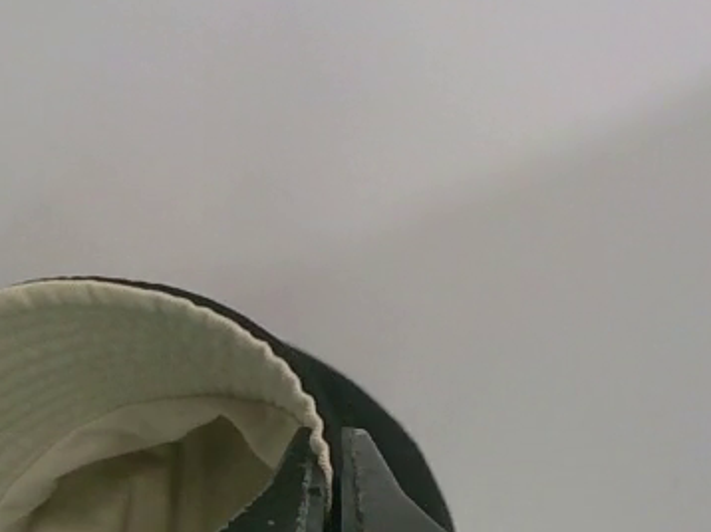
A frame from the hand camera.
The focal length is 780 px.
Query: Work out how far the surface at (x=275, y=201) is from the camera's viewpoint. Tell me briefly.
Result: It's 52.8 centimeters away.
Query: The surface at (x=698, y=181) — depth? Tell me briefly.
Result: About 50.0 centimeters.
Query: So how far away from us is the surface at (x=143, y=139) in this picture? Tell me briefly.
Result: Depth: 51.2 centimeters.
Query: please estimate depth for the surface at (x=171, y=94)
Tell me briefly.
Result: I'd say 49.4 centimeters.
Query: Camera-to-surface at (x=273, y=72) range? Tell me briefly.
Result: I'd estimate 48.3 centimeters.
